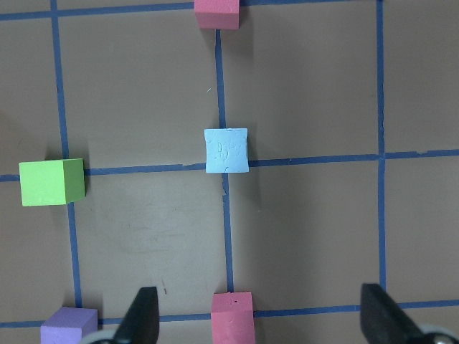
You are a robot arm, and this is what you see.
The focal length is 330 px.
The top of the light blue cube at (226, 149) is 2.4 inches above the tabletop.
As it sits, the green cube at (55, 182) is 2.4 inches tall.
